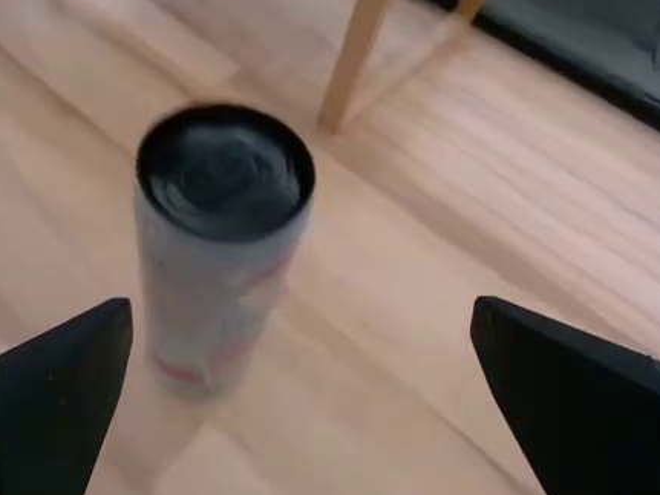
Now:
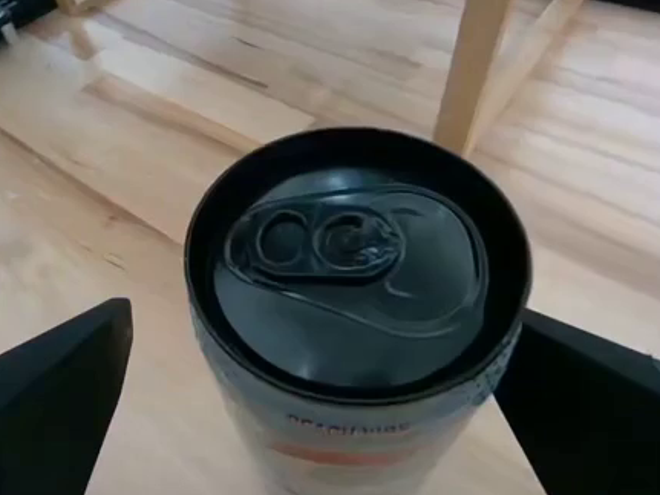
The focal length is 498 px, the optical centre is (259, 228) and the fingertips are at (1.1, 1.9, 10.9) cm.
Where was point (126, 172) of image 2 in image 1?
[77, 76]
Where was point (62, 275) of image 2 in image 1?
[14, 148]
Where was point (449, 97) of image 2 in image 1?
[336, 75]
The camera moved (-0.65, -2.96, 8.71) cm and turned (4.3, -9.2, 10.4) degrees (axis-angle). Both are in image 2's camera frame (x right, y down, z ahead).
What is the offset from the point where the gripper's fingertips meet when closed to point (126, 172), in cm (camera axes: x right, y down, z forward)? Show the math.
Same point in image 1: (77, 76)
Lens distortion: small
Without the rotation = (77, 76) rotated by (-4.3, 9.2, -10.4) degrees = (146, 148)
Shift in y = 148 - 172 = -24 px
Pixels from centre = 148 - 228 = -80 px
Depth = (focal length * move down - pixels from centre * move ahead) / shift = (498 * (-2.96) - (-80) * 8.71) / (-24) = (-1474.08 - (-696.8)) / (-24) = -777.28 / (-24) = 32.4 cm
Right of the camera = (x - centre x) * depth / focal length = (126 - 259) * 32.4 / 498 = -8.7 cm
Down from the camera = (y - centre y) * depth / focal length = (172 - 228) * 32.4 / 498 = -3.6 cm
Offset = (right, down, depth) - fingertips = (-8.7, -3.6, 32.4) - (1.1, 1.9, 10.9) = (-9.8, -5.5, 21.5) cm
Between the fingers? no
